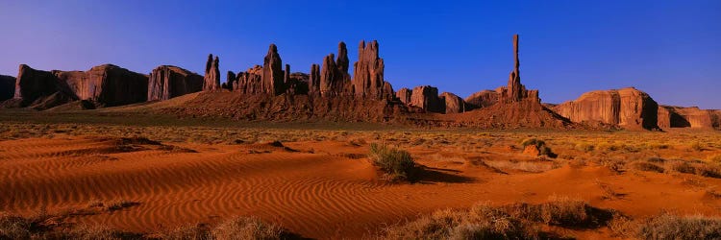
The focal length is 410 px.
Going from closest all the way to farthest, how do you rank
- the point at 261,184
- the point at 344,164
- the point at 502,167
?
the point at 261,184 → the point at 344,164 → the point at 502,167

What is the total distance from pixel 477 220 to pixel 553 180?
6.17 meters

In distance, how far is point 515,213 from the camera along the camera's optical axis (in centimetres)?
677

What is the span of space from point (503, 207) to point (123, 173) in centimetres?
924

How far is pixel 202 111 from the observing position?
78.2m

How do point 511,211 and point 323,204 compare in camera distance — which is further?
point 323,204

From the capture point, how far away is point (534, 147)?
73.5 ft

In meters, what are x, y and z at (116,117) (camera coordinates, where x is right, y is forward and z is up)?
(-41.22, 69.31, 0.41)

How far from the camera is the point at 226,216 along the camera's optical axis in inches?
276

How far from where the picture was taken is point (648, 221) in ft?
22.0

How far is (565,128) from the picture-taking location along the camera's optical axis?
7169 centimetres

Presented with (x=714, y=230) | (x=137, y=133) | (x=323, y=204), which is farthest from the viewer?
(x=137, y=133)

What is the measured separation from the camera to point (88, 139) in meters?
18.7

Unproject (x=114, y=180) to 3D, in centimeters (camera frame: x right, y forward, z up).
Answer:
(-593, 990, -147)

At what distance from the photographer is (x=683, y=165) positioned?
48.6 ft

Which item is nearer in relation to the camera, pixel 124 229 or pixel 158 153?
pixel 124 229

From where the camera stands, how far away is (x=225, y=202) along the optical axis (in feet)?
27.1

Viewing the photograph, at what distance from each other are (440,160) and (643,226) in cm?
1277

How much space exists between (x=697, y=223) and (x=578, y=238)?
1548 mm

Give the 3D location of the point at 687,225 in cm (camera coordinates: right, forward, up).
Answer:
(456, 570, -147)

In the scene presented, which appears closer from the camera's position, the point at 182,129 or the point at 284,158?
the point at 284,158

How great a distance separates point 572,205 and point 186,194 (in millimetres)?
7707

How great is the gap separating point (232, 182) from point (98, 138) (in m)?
12.5
